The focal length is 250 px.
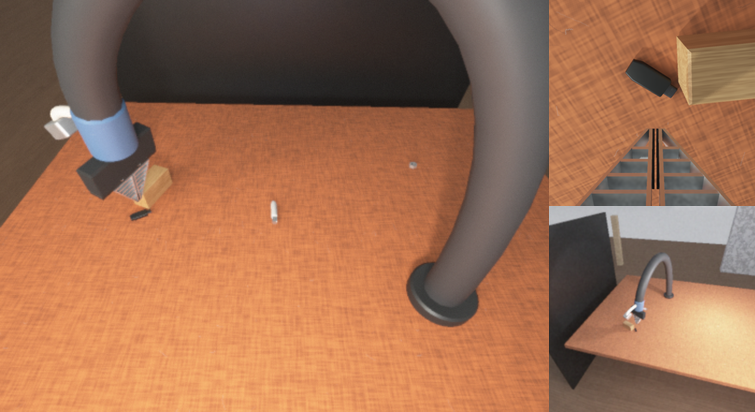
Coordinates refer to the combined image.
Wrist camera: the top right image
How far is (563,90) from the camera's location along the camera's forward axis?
16.3 cm

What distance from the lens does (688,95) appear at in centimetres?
12.8

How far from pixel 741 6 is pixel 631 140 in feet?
0.377

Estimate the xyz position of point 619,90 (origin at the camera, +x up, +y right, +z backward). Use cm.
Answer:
(0.8, -2.2, -16.5)

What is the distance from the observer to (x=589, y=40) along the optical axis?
0.493 ft

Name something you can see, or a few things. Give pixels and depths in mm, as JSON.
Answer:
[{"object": "block", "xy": [750, 63], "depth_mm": 121}, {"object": "plug", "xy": [650, 78], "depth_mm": 156}]

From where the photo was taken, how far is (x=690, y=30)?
0.496 feet

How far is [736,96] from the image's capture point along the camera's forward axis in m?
0.129

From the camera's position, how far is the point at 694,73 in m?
0.122

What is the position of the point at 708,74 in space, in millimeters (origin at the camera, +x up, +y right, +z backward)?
(14, 28, -122)

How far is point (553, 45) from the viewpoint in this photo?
151 millimetres

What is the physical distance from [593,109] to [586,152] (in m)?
0.036

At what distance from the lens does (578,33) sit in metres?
0.148
